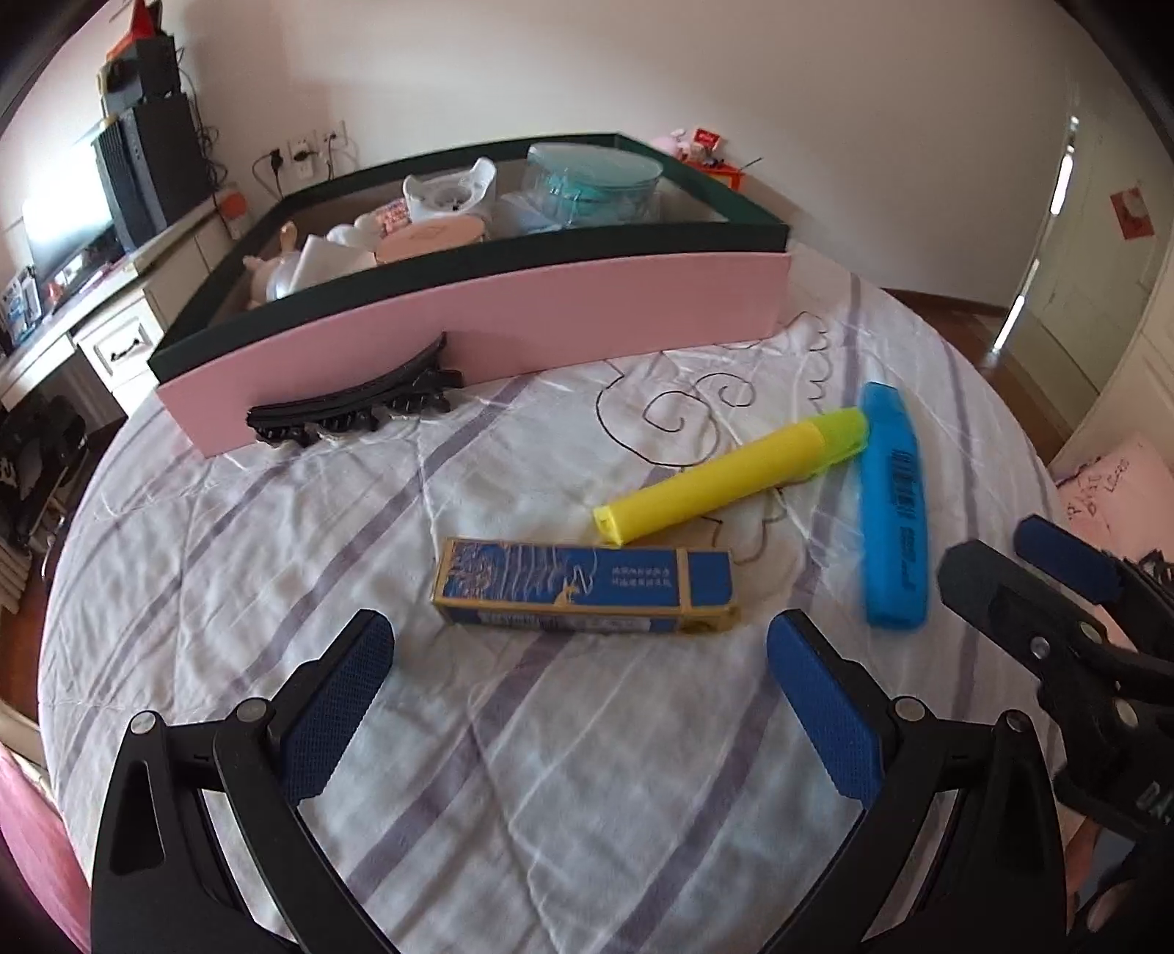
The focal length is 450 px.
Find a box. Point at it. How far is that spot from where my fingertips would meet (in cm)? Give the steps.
Where the fingertips would meet: pixel (574, 600), depth ≈ 13.1 cm
Box: pixel (486, 581), depth ≈ 11.3 cm
Ahead = object depth - fingertip depth = 11.3 - 13.1 = -1.8 cm
Right of the fingertips ≈ -2.3 cm
Down from the fingertips ≈ -0.9 cm
Distance = √(ahead² + right² + down²) = √((-1.8)² + (-2.3)² + (-0.9)²) = 3.1 cm
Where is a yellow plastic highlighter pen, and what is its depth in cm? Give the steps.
Position in the image: (797, 452)
Edges: (725, 454), (740, 498)
Span in the image = √((740 - 725)² + (498 - 454)²) = 46 px
Physical span ≈ 1.4 cm
Distance from the camera = focal length · physical span / span in the image = 450 · 1.4 / 46 = 13.7 cm
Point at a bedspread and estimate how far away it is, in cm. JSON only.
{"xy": [536, 793], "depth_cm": 8.9}
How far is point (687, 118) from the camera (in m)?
0.98
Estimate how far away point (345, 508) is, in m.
0.14
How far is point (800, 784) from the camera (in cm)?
8.5
